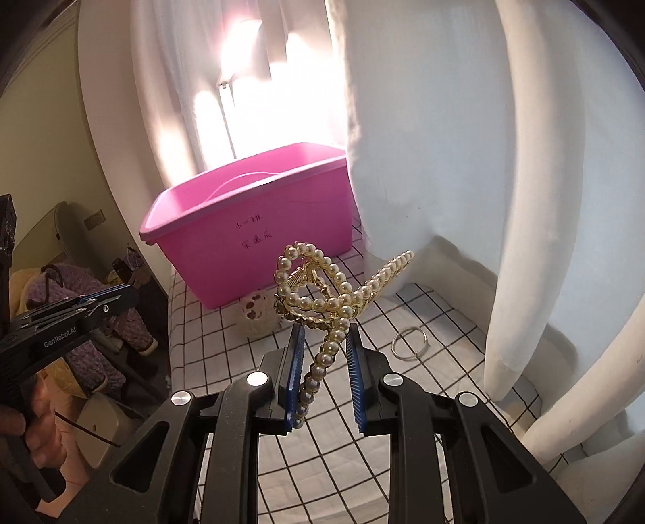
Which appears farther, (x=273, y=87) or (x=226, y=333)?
(x=273, y=87)

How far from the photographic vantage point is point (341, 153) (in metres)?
0.393

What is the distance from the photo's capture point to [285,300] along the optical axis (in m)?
0.109

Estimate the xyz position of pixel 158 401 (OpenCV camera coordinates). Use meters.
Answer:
(-0.734, 0.565, 0.821)

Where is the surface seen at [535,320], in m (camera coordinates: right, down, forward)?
(0.164, 0.035, 0.139)

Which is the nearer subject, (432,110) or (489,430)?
(489,430)

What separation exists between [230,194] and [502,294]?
32.4 cm

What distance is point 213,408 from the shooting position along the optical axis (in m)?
0.068

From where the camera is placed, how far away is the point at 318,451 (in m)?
0.219

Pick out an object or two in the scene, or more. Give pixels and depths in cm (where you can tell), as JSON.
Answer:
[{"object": "checked cloth", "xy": [440, 369], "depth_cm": 26.5}, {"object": "silver ring", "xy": [409, 343]}, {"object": "pink tub", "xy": [250, 230], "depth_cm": 34.4}]

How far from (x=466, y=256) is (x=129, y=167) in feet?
2.864

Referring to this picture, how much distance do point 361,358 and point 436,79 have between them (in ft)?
0.943

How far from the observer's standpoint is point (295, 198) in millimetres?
347

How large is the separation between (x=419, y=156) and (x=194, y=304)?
44.3cm

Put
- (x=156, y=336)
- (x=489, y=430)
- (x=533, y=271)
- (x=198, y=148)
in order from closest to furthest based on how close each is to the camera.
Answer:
1. (x=489, y=430)
2. (x=533, y=271)
3. (x=198, y=148)
4. (x=156, y=336)

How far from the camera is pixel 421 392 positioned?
0.071 m

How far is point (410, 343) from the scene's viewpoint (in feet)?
0.995

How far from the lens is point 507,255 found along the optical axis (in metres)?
0.170
